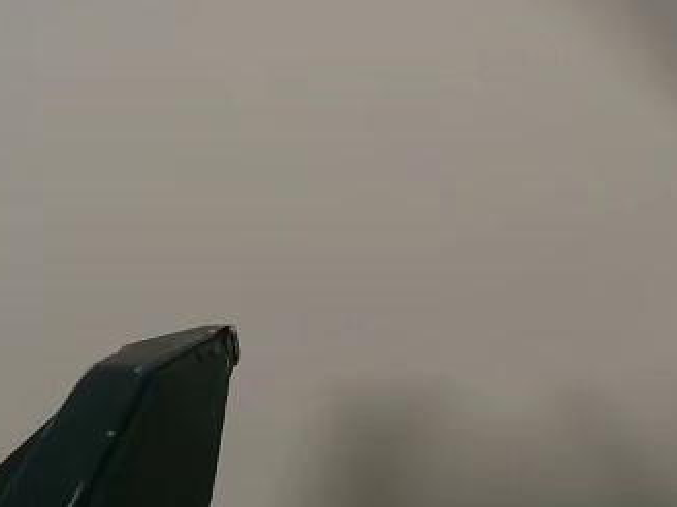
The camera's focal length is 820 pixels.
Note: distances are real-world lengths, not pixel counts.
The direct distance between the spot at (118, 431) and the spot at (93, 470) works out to 0.2 in.
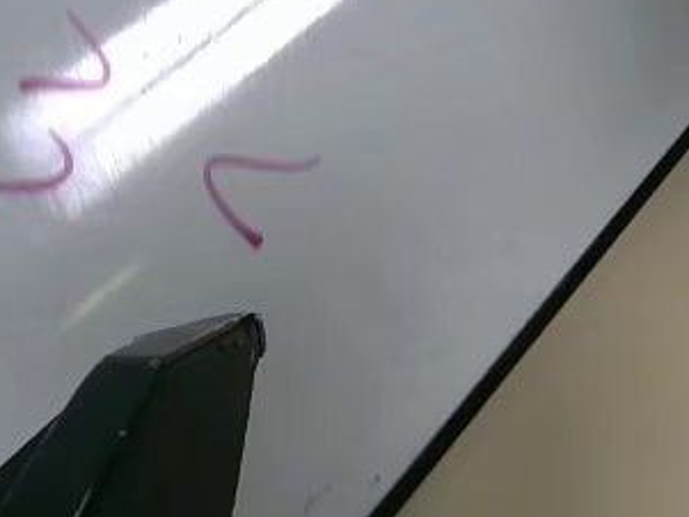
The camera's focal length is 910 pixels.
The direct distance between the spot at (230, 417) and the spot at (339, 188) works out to 4.0 in.
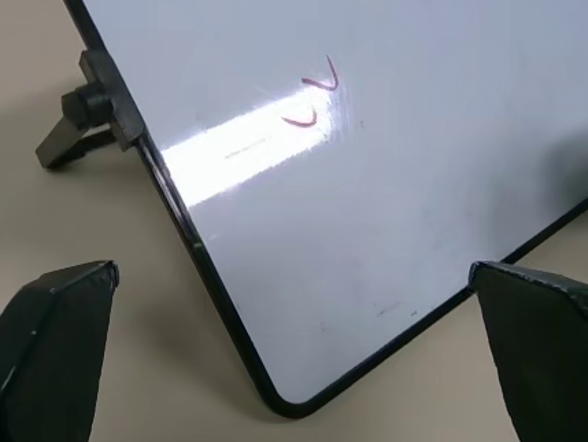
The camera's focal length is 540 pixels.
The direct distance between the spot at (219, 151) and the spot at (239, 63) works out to 1.4 in.
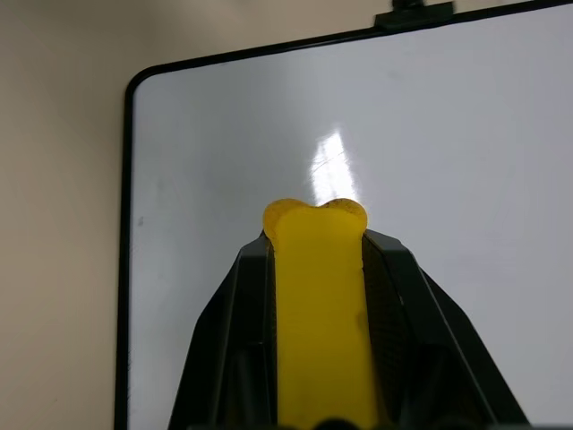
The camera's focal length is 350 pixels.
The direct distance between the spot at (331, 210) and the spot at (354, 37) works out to 3.5 in.
